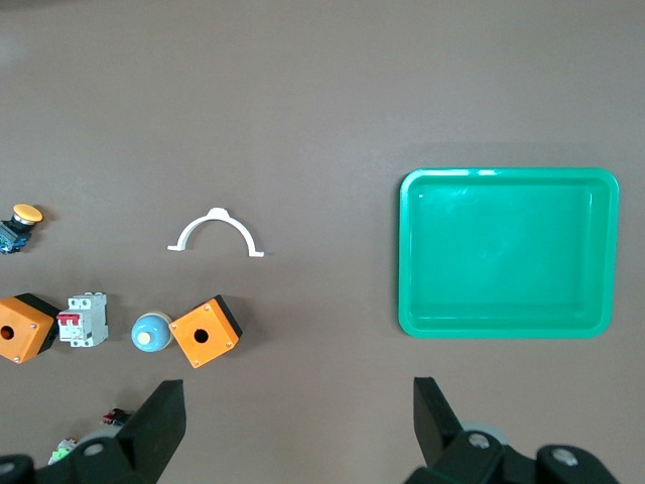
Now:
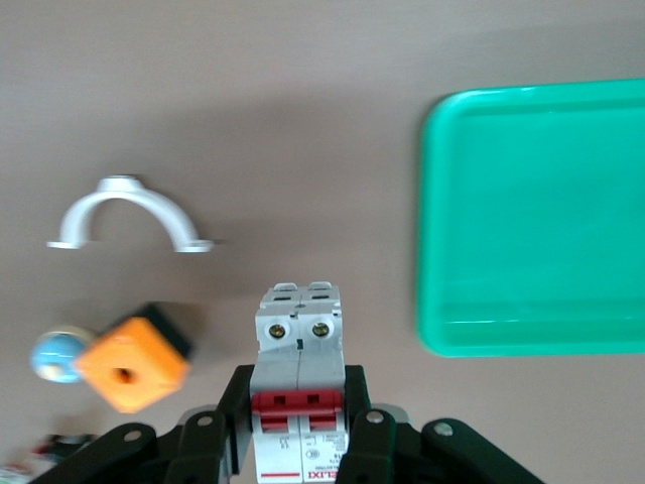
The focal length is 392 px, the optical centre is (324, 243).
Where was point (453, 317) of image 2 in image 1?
[420, 313]
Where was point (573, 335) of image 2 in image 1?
[499, 325]
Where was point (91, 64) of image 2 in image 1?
[216, 146]
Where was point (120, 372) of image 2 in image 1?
[199, 332]
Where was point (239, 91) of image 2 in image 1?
[296, 164]
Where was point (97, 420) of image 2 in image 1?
hidden
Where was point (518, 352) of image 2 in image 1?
[463, 335]
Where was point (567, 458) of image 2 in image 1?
[513, 441]
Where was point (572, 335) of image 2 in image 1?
[498, 325]
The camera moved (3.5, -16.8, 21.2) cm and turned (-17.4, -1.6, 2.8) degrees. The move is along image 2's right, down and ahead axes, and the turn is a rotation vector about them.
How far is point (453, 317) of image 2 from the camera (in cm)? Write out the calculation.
Same point in image 1: (420, 313)
Lens distortion: small
With the camera's turn undone = (420, 313) rotated by (17.4, 1.6, -2.8) degrees = (432, 188)
Shift in y = 188 - 317 = -129 px
Pixels from centre = 188 - 243 = -55 px
Depth = (focal length × move down - pixels from centre × move ahead) / shift = (392 × (-16.8) - (-55) × 21.2) / (-129) = (-6585.6 - (-1166)) / (-129) = -5419.6 / (-129) = 42.0 cm
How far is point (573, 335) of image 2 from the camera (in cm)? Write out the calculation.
Same point in image 1: (499, 325)
Lens distortion: small
With the camera's turn undone = (499, 325) rotated by (17.4, 1.6, -2.8) degrees = (511, 196)
Shift in y = 196 - 335 = -139 px
Pixels from centre = 196 - 243 = -47 px
Depth = (focal length × move down - pixels from centre × move ahead) / shift = (392 × (-16.8) - (-47) × 21.2) / (-139) = (-6585.6 - (-996.4)) / (-139) = -5589.2 / (-139) = 40.2 cm
